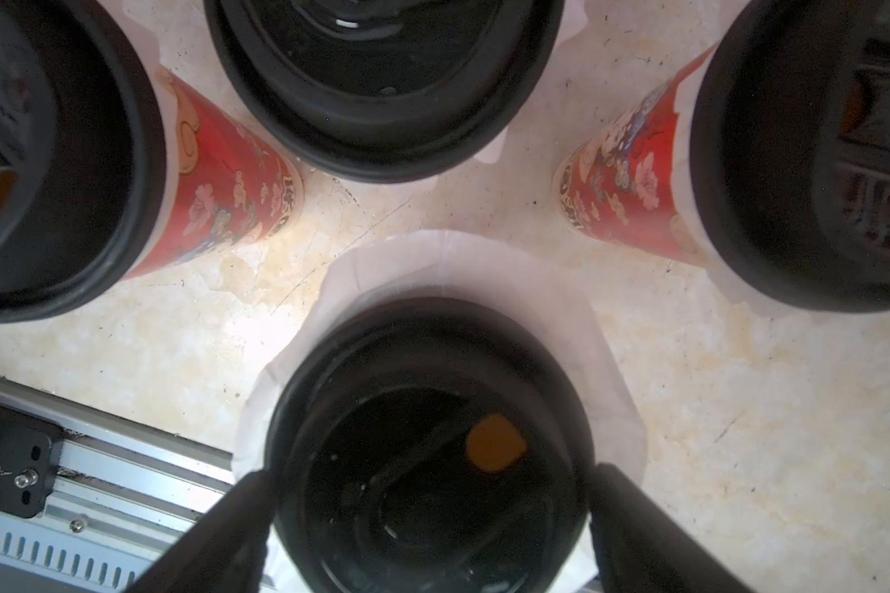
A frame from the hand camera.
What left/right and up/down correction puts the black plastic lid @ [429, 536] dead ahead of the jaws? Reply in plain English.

The end effector points straight at the black plastic lid @ [429, 536] after shifting 0 mm left and 7 mm down.

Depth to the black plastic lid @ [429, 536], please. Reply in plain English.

The distance between the lens and the black plastic lid @ [429, 536] is 95 mm.

